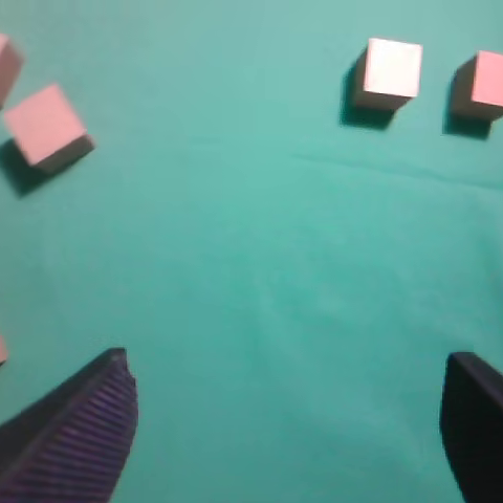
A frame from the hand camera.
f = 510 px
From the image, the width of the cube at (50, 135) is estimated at 1.3 in.
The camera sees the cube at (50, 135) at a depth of 10.5 in.
